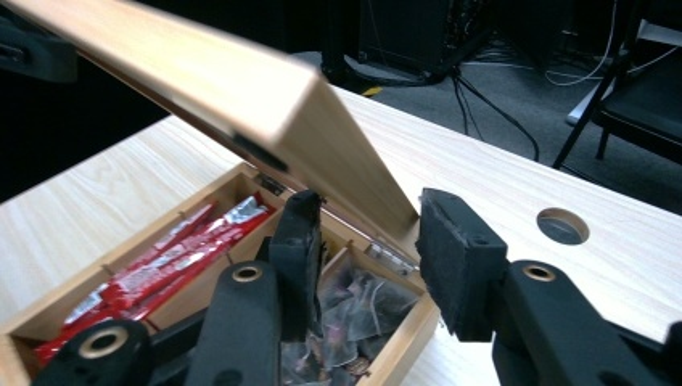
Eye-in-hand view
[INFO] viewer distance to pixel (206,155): 48 cm
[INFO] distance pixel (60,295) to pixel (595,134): 174 cm
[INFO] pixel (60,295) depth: 26 cm
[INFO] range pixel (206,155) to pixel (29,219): 22 cm
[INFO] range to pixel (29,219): 42 cm
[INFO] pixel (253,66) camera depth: 5 cm
